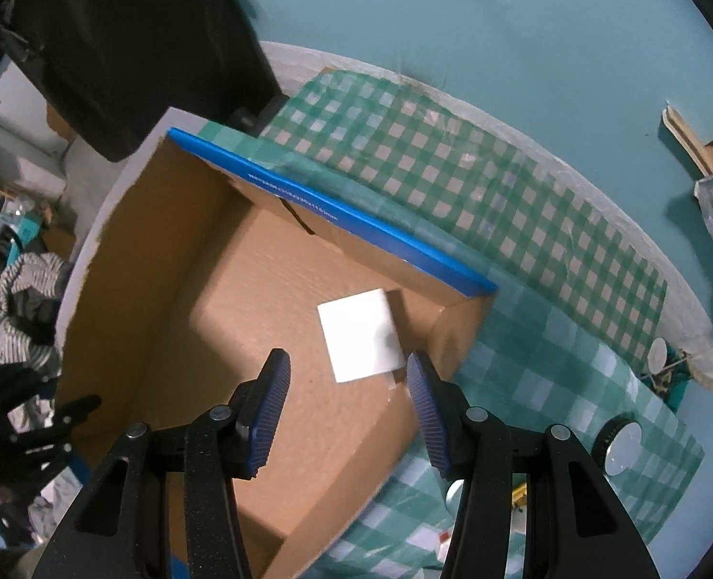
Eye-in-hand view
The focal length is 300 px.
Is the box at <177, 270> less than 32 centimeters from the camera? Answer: yes
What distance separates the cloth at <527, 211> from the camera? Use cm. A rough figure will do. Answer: About 54 centimeters.
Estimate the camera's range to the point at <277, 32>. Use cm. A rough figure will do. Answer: About 58 centimeters.
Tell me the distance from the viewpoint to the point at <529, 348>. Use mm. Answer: I'd estimate 212 millimeters.
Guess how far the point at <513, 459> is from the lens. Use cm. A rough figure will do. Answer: I'd say 6 centimeters.
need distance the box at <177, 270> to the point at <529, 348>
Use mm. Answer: About 314 millimeters apart.
